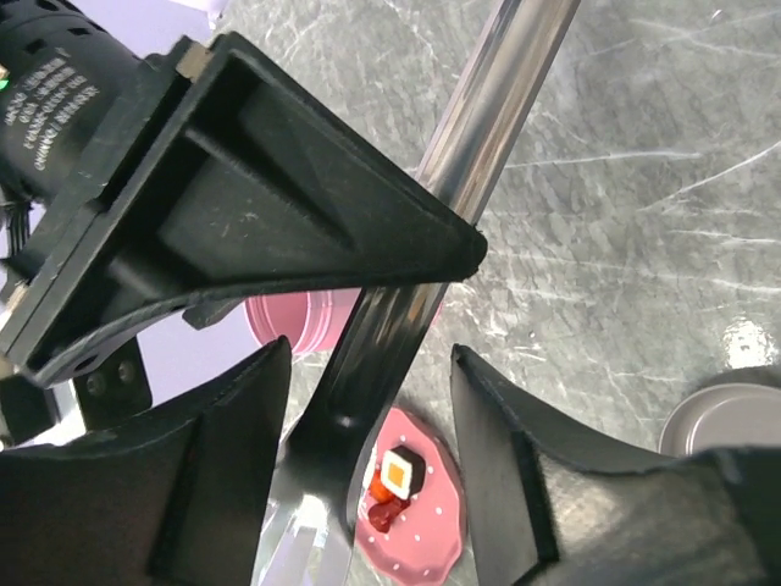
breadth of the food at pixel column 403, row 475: 49 mm
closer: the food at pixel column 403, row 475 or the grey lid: the grey lid
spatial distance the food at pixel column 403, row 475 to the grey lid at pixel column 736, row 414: 294 mm
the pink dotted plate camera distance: 505 mm
